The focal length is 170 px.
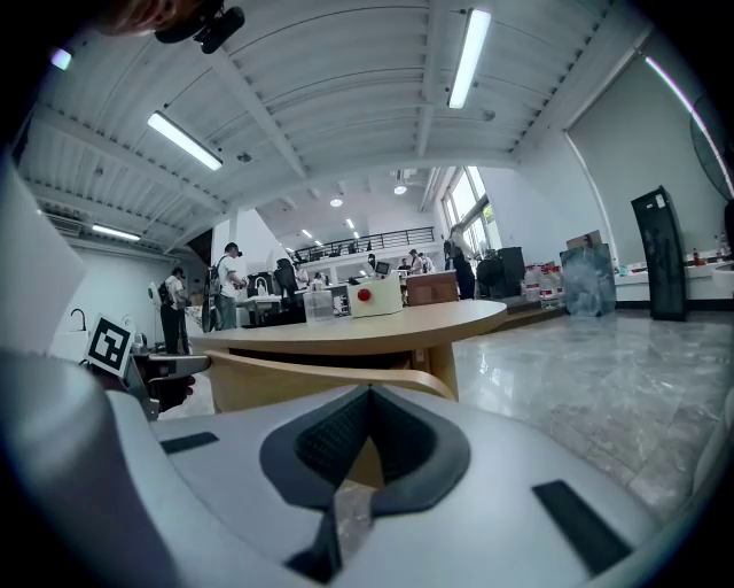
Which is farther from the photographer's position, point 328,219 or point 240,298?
point 328,219

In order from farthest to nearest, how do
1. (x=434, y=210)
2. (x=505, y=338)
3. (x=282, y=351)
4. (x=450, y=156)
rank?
(x=434, y=210) > (x=450, y=156) > (x=505, y=338) > (x=282, y=351)

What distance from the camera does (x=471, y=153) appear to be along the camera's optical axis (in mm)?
2263

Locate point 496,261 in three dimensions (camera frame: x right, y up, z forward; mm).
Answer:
(2389, 676, 2763)

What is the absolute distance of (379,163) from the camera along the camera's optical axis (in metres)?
2.43

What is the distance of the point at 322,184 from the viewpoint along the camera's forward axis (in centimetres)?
269.0

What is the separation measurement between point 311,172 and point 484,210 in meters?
4.89

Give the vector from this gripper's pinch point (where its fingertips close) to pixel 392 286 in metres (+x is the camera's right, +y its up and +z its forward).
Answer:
(0.065, 0.078, 0.297)

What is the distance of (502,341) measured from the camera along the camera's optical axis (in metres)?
1.31

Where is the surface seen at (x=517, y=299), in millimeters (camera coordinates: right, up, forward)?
(2328, -29, 2191)

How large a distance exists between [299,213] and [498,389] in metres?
7.12

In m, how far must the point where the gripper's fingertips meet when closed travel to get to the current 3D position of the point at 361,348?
0.05

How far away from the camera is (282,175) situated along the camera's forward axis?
251.5cm

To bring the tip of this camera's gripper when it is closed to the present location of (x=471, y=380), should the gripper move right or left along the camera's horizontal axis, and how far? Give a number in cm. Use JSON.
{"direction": "right", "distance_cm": 59.6}

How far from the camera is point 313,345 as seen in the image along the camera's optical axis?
176 mm

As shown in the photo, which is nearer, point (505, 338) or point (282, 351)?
point (282, 351)

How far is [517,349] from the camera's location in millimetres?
1052

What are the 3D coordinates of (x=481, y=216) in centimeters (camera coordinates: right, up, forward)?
(349.9, 251.2, 450.8)

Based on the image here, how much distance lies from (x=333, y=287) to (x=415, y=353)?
79.27 inches

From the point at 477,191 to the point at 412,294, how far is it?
488.5 cm

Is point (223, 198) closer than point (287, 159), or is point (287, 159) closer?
point (287, 159)

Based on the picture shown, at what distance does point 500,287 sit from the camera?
2.77m

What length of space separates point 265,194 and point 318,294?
3448 mm

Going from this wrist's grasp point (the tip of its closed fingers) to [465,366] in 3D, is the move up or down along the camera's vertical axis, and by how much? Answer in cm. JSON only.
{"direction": "down", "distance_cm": 41.8}

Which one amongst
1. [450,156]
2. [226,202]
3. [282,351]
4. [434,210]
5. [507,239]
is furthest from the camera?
[434,210]

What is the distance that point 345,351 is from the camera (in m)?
0.16

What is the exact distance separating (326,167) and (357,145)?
2.158 ft
